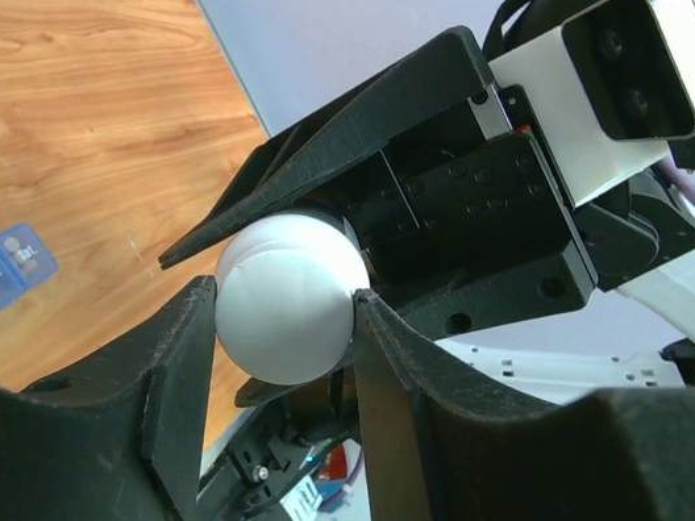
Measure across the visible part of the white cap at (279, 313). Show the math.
Real span: about 5.0 cm
Edge pixels: (257, 378), (312, 218)
Span in pixels = sqrt((312 - 257)^2 + (378 - 218)^2) = 169 px
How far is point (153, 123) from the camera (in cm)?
50.8
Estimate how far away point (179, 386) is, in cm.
9.8
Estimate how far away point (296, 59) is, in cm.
72.2
